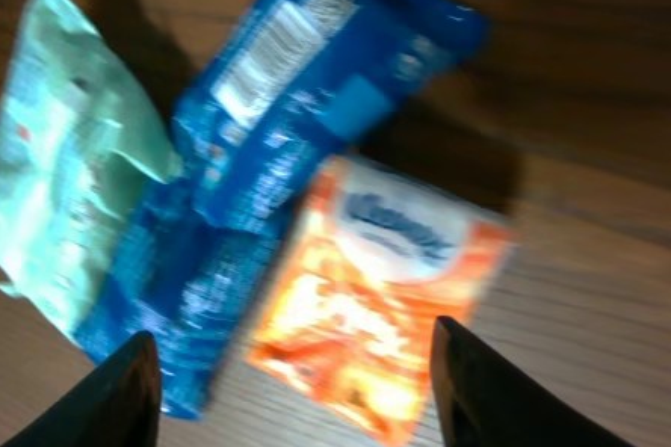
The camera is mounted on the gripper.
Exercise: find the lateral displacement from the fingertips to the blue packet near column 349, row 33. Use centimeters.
right 1.7 centimeters
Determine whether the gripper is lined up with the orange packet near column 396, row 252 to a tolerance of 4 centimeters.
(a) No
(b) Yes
(b) Yes
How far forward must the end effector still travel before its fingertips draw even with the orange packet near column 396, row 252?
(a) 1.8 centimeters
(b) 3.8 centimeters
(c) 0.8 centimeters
(b) 3.8 centimeters
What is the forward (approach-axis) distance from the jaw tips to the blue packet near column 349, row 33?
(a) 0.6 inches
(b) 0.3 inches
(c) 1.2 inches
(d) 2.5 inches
(d) 2.5 inches
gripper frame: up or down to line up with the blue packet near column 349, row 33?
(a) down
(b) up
(b) up
